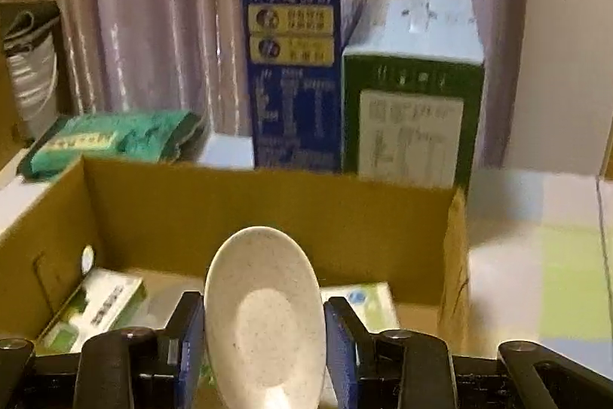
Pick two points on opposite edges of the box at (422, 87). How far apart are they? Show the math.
Physical span ≈ 12.1 cm
Opposite edges: (344, 85), (482, 89)
Span in pixels = √((482 - 344)² + (89 - 85)²) = 138 px
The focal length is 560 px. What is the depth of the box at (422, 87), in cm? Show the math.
Depth = focal length × physical span / span in pixels = 560 × 12.1 / 138 = 49.1 cm
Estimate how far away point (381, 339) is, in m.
0.098
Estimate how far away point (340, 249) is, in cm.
46.3
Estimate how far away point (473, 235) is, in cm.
55.7
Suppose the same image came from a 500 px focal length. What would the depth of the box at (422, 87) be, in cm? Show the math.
Depth = focal length × physical span / span in pixels = 500 × 12.1 / 138 = 43.8 cm
